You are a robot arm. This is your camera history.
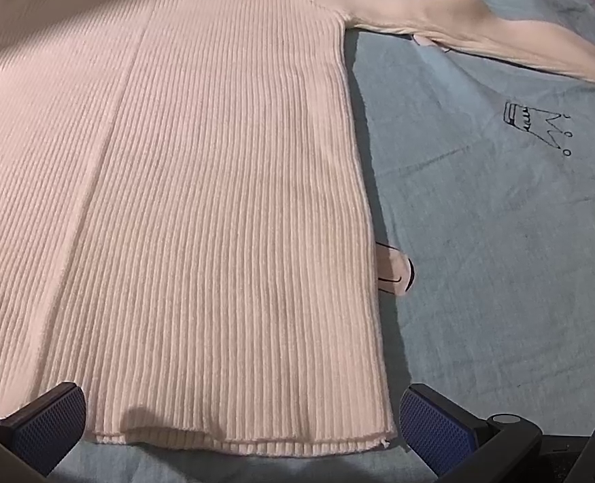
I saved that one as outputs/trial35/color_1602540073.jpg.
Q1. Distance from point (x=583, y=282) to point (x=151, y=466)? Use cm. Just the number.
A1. 25.6

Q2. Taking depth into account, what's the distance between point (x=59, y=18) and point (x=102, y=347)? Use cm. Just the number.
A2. 36.6

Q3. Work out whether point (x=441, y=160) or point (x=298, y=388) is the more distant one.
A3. point (x=441, y=160)

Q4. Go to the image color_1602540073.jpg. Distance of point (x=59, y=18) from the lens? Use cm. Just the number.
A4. 42.6

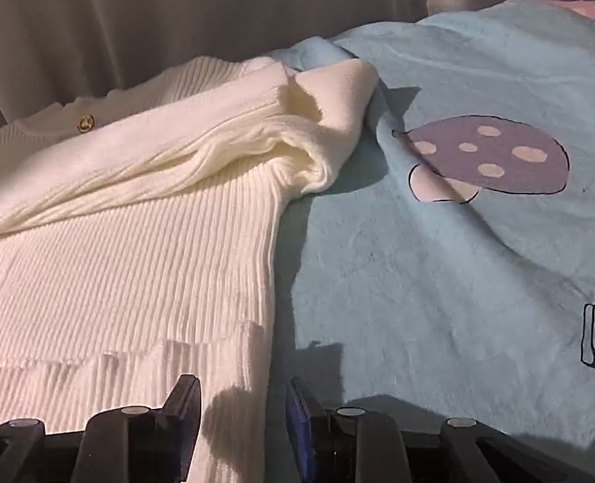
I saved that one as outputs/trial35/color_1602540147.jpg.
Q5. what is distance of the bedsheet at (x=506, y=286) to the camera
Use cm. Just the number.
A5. 18.6

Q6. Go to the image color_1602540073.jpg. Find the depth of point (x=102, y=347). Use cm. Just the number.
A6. 22.8

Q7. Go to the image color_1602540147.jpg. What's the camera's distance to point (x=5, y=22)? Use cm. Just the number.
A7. 44.8

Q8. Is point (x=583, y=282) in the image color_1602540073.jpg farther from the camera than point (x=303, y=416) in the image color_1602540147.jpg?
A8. Yes.

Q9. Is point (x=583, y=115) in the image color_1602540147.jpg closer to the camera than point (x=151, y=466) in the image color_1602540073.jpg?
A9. No.

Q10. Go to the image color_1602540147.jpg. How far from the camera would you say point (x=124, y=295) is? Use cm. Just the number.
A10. 23.0

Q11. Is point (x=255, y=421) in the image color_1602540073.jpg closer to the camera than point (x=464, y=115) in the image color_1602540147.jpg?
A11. Yes.

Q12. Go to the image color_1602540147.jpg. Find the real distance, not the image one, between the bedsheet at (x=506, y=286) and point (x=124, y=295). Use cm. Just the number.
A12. 16.9

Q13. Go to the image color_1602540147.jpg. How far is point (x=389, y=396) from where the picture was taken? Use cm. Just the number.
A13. 17.0

